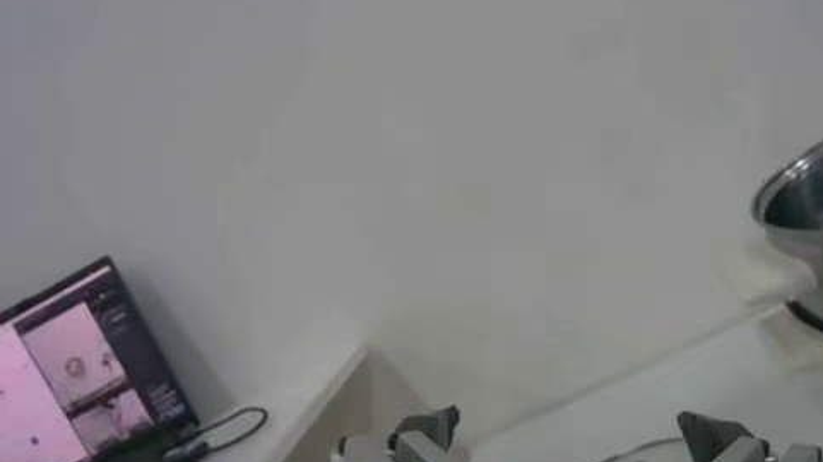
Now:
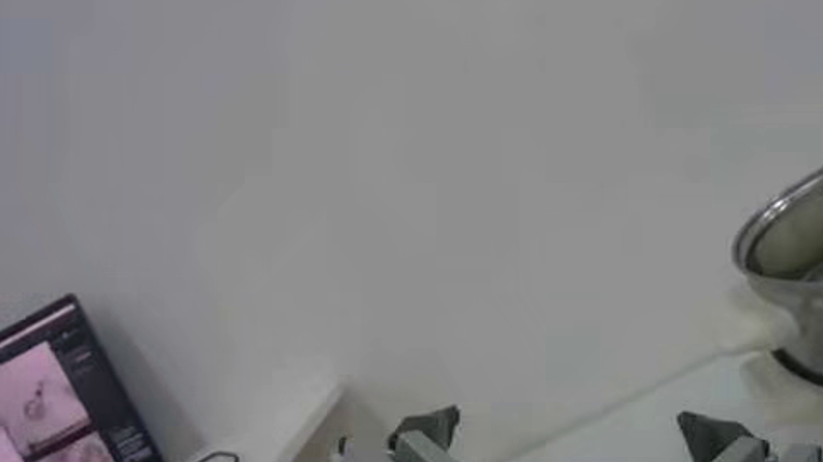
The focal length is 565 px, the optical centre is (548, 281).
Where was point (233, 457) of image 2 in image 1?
[262, 412]
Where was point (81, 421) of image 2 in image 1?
[118, 379]
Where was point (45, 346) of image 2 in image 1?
[83, 307]
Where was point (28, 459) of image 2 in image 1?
[70, 414]
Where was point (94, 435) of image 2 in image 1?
[132, 392]
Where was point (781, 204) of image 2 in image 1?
[802, 163]
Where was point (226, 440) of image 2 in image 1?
[255, 397]
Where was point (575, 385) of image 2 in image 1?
[593, 349]
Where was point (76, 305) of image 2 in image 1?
[111, 267]
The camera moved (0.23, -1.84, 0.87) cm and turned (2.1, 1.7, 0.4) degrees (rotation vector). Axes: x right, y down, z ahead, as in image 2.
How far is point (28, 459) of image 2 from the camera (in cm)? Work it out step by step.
In image 1: (70, 414)
Lens distortion: small
With the camera's turn undone = (70, 414) rotated by (-2.1, -1.7, -0.4) degrees = (37, 443)
Parallax in y = 443 − 459 = -16 px
Pixels from centre = 443 − 281 = 162 px
Depth = (focal length × move down − pixels from centre × move ahead) ÷ parallax = (565 × (-1.84) − 162 × 0.87) ÷ (-16) = (-1039.6 − 140.94) ÷ (-16) = -1180.54 ÷ (-16) = 73.8 cm
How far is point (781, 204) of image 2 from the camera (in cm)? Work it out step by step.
In image 1: (802, 163)
Lens distortion: small
With the camera's turn undone = (802, 163) rotated by (-2.1, -1.7, -0.4) degrees = (780, 184)
Parallax in y = 184 − 204 = -20 px
Pixels from centre = 184 − 281 = -97 px
Depth = (focal length × move down − pixels from centre × move ahead) ÷ parallax = (565 × (-1.84) − (-97) × 0.87) ÷ (-20) = (-1039.6 − (-84.39)) ÷ (-20) = -955.21 ÷ (-20) = 47.8 cm
